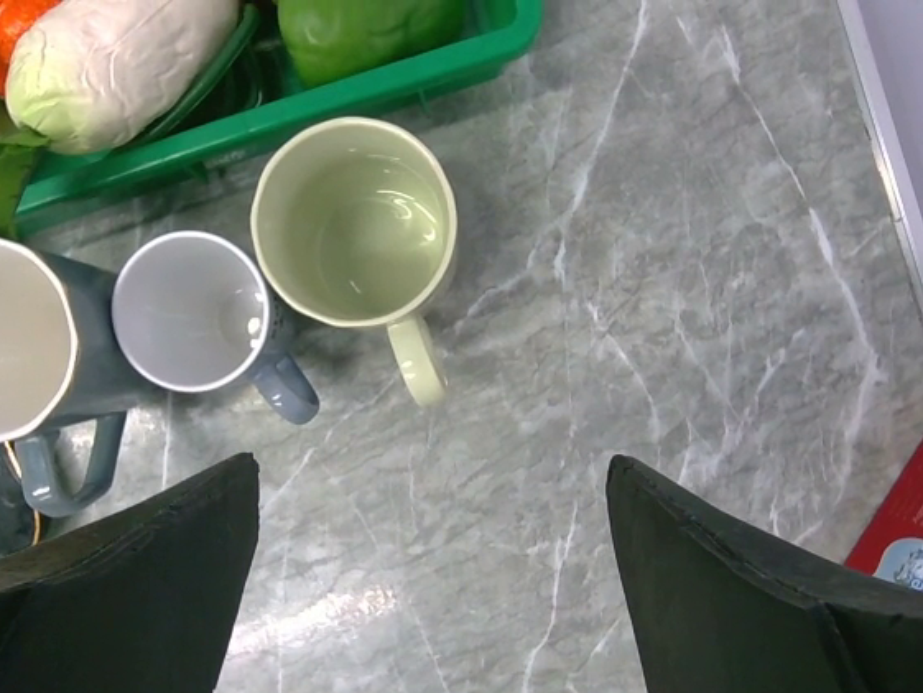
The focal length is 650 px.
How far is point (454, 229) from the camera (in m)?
0.269
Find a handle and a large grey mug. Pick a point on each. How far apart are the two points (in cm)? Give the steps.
Handle: pixel (412, 338), depth ≈ 28.3 cm
Large grey mug: pixel (20, 361), depth ≈ 27.2 cm
Offset across the image ≈ 16.6 cm
Depth offset = 28.3 - 27.2 = 1.1 cm
Straight-line distance = √(offset across the image² + depth offset²) = √(16.6² + 1.1²) = 16.6 cm
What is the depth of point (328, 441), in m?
0.365
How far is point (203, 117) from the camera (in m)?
0.311
